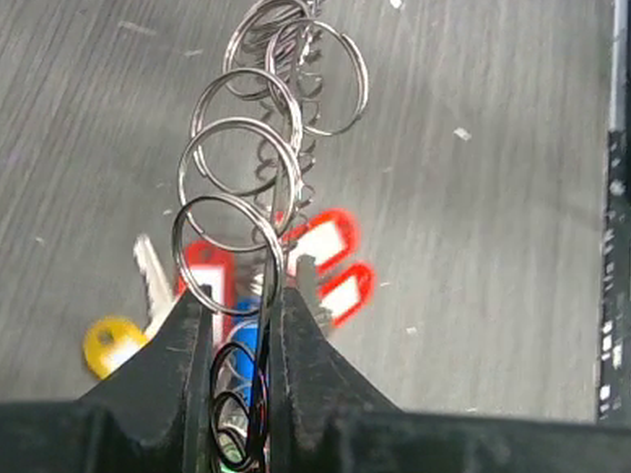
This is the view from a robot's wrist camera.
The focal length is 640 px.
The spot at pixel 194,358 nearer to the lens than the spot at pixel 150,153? yes
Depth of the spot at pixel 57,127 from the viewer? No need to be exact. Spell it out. twenty-four centimetres
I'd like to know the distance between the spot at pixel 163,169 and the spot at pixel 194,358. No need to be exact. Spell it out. seventeen centimetres
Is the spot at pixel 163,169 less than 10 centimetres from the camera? no
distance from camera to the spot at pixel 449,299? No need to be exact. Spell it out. thirty centimetres
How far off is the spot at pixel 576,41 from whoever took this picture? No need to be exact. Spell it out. forty centimetres
